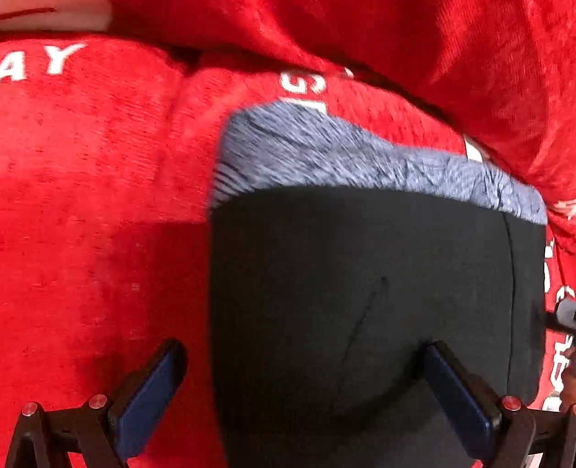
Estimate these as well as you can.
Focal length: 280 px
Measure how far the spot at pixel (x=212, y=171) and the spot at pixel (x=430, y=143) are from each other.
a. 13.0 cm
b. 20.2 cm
b
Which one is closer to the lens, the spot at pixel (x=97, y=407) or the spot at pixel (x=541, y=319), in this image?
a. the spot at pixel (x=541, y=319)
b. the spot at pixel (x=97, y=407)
b
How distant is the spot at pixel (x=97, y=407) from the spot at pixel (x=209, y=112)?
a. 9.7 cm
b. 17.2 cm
b
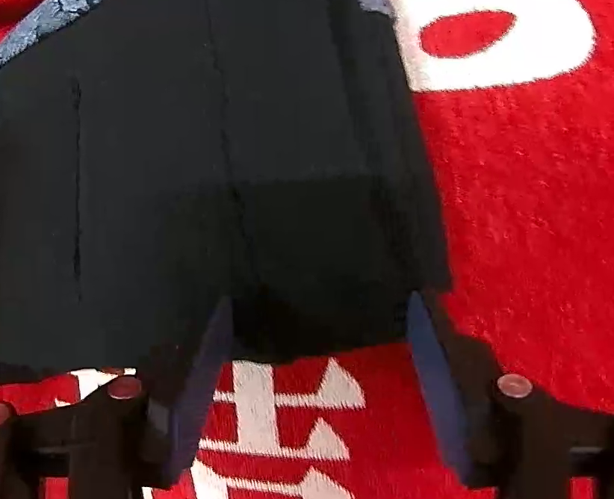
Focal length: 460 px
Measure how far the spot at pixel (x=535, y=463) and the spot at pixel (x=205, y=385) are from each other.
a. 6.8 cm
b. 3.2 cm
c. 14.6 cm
a
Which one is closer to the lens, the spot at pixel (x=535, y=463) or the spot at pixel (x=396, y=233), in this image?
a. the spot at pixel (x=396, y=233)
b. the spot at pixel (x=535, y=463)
b
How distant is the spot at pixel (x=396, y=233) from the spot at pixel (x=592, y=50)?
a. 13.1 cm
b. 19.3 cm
a
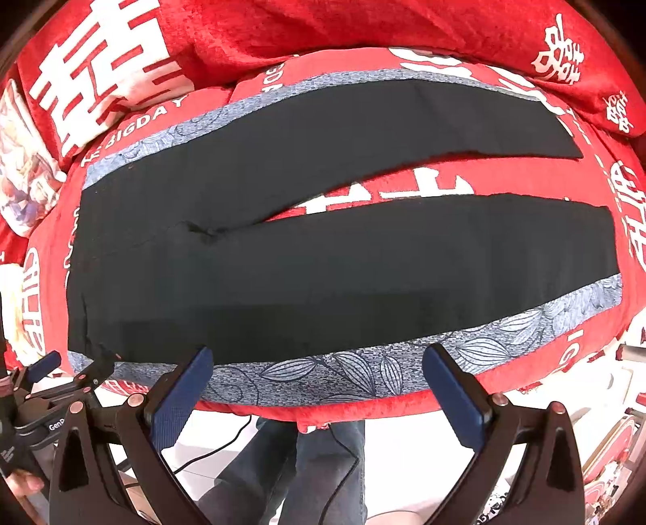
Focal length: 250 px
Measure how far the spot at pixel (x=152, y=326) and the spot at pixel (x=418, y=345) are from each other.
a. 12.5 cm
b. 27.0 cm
b
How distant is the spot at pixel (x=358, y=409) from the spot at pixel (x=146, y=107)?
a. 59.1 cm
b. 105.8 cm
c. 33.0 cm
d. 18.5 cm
a
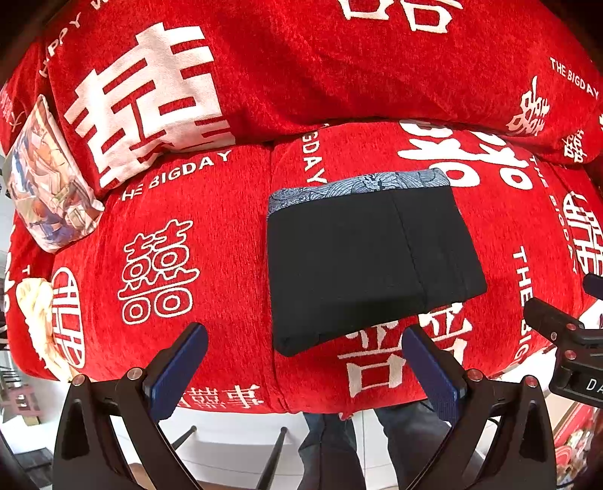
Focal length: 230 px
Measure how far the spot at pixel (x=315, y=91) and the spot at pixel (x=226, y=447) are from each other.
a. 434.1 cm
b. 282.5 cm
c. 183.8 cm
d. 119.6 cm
d
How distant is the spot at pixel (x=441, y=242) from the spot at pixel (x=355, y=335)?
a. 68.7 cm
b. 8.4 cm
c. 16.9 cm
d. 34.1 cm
c
